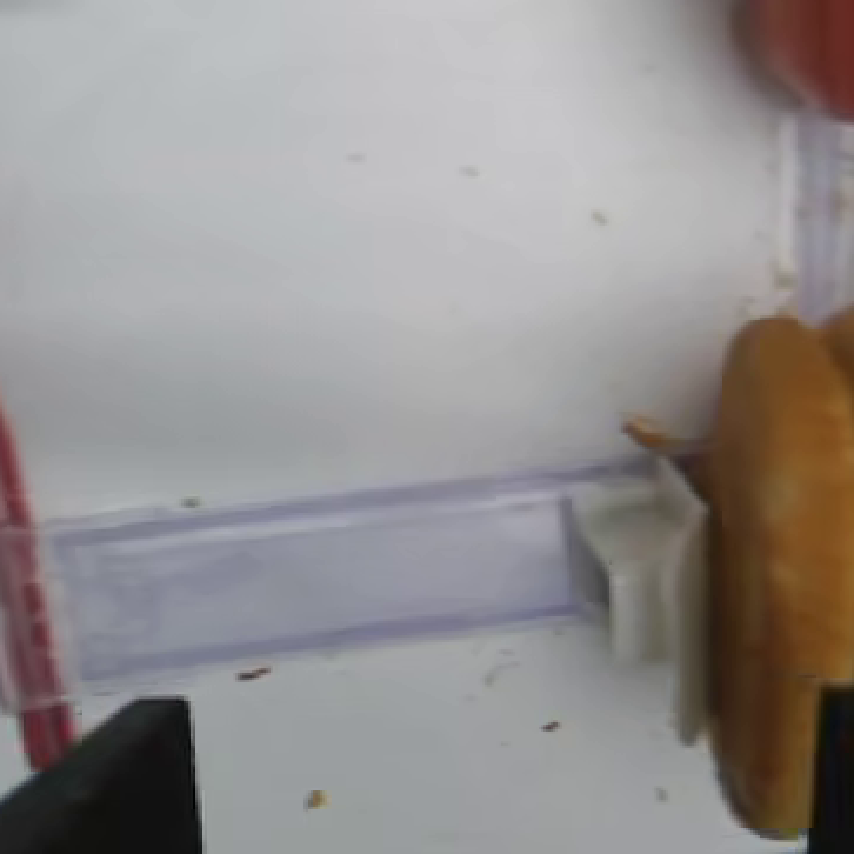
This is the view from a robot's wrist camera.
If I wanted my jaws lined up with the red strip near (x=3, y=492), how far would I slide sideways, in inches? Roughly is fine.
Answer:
left 4
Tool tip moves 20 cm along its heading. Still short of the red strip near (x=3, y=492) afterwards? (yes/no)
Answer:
No.
